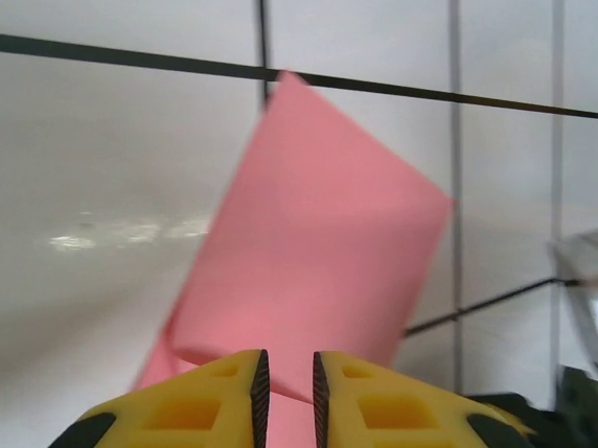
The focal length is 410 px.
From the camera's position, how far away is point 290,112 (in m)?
0.14

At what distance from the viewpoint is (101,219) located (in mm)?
104

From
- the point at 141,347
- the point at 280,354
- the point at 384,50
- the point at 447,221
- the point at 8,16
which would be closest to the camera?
the point at 8,16

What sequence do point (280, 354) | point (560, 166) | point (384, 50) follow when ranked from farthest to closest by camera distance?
point (560, 166)
point (384, 50)
point (280, 354)

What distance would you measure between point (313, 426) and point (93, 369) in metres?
0.08

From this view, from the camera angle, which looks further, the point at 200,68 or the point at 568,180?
the point at 568,180

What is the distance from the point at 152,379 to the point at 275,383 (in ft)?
0.14

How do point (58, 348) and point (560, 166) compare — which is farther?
point (560, 166)

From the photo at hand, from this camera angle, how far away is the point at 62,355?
100mm

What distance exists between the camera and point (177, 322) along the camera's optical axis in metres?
0.12

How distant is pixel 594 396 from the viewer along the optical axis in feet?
0.49

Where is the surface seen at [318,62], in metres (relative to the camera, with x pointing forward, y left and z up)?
(0.141, -0.007, 0.055)

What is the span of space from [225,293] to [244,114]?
0.181ft

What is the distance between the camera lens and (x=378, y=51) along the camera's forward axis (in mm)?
157

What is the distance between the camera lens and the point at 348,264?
0.506ft

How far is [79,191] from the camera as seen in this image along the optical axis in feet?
0.33

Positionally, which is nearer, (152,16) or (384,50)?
(152,16)

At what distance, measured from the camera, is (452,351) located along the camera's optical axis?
19.6 cm

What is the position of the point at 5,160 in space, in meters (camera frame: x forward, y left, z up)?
(0.091, 0.067, 0.014)

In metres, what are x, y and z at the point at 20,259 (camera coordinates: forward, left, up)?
(0.094, 0.065, -0.008)

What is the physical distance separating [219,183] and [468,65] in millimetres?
138

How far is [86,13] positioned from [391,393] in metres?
0.11

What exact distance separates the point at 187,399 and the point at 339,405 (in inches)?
1.03
